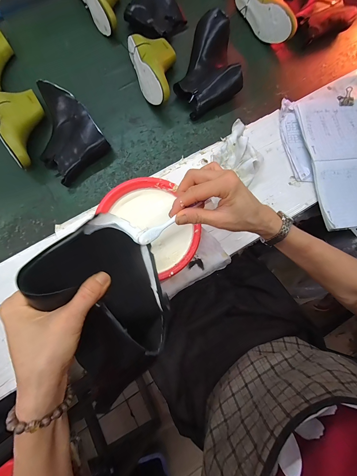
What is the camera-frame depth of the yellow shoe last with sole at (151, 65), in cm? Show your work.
Opposite edges: (136, 34), (160, 105)
Actual size across the line of sight ≈ 19.2 cm
Size in pixels = √((160 − 136)² + (105 − 34)²) = 75 px
Focal length ≈ 220 px
Distance = focal length × actual size / size in pixels = 220 × 19.2 / 75 = 56.3 cm
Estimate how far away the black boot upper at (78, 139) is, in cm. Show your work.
Opposite edges: (36, 81), (103, 156)
Actual size across the line of sight ≈ 24.5 cm
Size in pixels = √((103 − 36)² + (156 − 81)²) = 101 px
Distance = focal length × actual size / size in pixels = 220 × 24.5 / 101 = 53.4 cm
